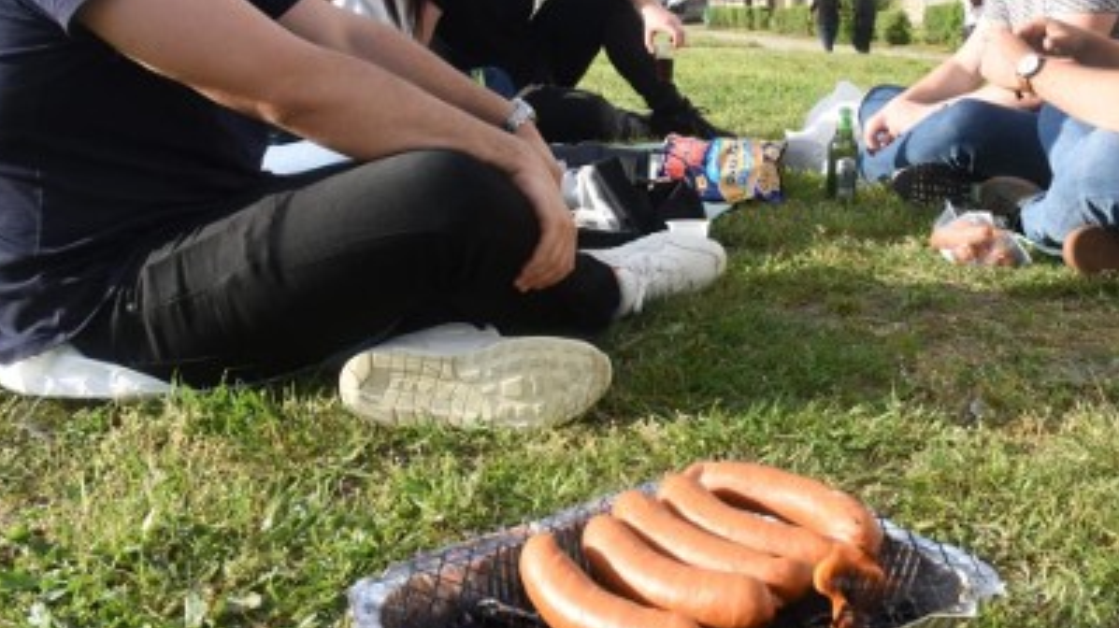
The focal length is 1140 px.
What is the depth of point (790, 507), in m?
1.72
